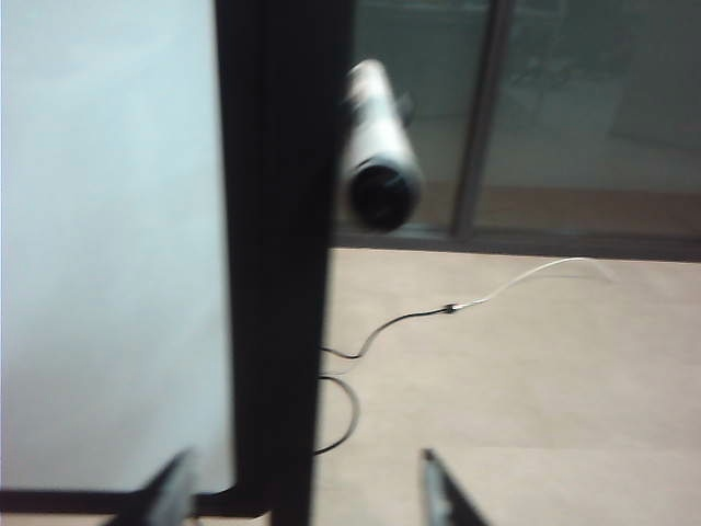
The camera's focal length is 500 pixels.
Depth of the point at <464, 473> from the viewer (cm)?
107.0cm.
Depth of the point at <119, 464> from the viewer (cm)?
22.3cm.
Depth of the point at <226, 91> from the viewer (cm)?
14.5cm.
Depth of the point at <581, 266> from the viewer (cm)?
191.1cm.
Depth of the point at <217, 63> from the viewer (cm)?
14.3cm.
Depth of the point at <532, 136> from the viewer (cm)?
176.9cm.
